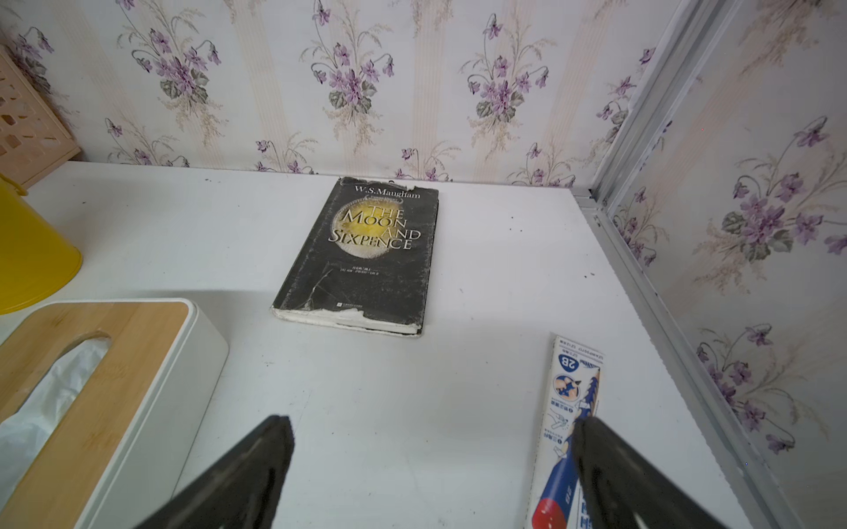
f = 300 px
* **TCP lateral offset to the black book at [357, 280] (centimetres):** left 7.7
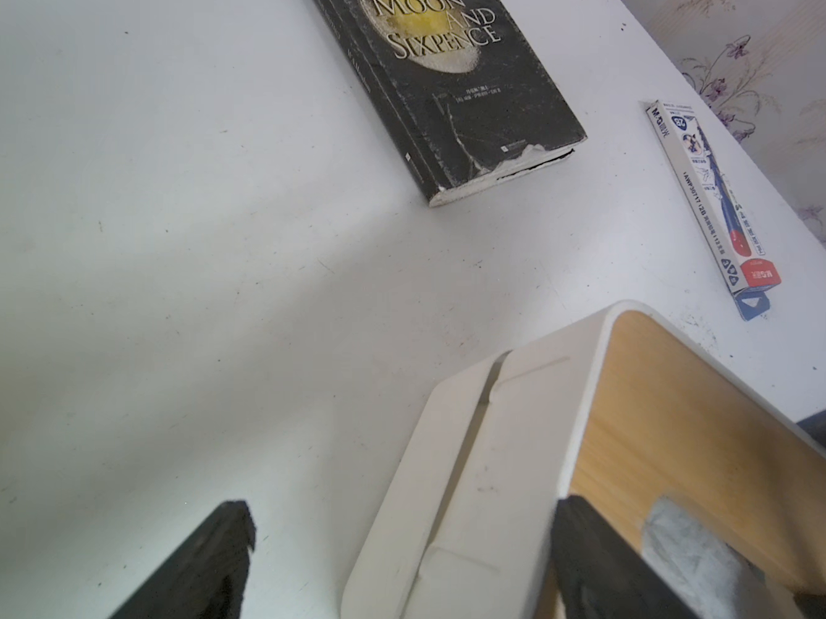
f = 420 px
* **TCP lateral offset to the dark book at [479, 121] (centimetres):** right 5.2
